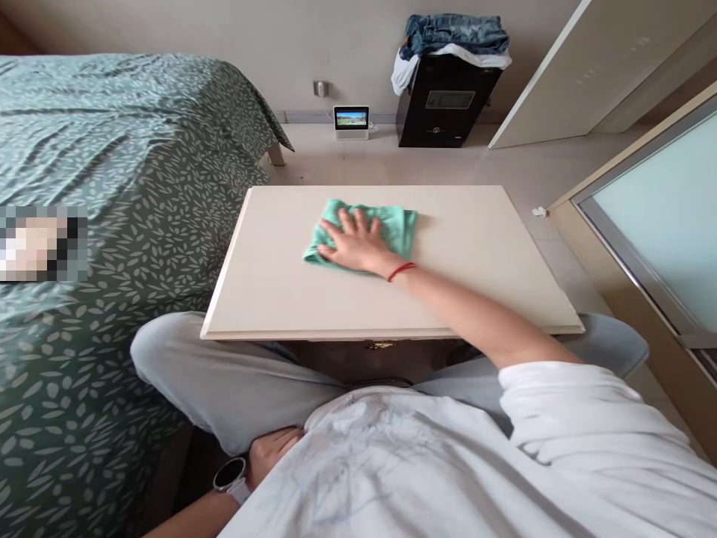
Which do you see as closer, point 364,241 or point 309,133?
point 364,241

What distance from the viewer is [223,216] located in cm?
65.2

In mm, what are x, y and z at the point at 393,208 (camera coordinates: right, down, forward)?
(65, -148, 435)

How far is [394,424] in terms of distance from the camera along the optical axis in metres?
0.314

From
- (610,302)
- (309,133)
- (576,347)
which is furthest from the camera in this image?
(309,133)

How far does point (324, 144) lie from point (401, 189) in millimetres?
1242

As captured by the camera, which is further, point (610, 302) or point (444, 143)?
point (444, 143)

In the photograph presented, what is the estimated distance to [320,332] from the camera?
324 mm

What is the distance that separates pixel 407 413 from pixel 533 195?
95.02 inches

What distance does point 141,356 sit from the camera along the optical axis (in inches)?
11.98

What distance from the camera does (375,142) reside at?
1.470 meters

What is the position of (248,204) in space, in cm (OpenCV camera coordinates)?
(-21.8, -17.0, 45.7)

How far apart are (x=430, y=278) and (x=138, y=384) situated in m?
0.525

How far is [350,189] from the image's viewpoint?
0.501 metres

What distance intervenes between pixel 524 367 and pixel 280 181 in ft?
4.896

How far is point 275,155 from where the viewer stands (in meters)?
1.272

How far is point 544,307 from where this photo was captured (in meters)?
0.356

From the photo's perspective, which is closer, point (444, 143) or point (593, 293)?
point (593, 293)

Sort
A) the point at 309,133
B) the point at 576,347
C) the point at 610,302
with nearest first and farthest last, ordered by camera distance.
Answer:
the point at 576,347
the point at 610,302
the point at 309,133

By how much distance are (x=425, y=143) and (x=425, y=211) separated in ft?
4.432

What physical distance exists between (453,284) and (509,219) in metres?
0.284

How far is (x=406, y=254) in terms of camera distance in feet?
1.261

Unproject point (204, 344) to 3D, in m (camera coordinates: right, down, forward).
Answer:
(-0.226, 0.146, 0.333)
